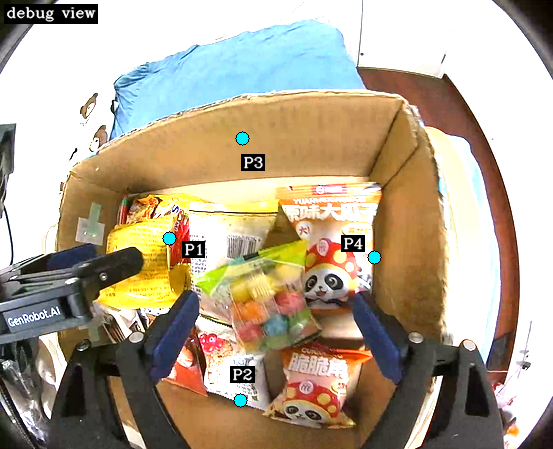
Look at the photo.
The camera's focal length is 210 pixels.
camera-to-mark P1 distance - 162 mm
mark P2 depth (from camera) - 159 mm
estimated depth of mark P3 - 135 mm
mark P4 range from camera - 169 mm
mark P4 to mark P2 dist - 186 mm
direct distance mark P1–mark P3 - 99 mm
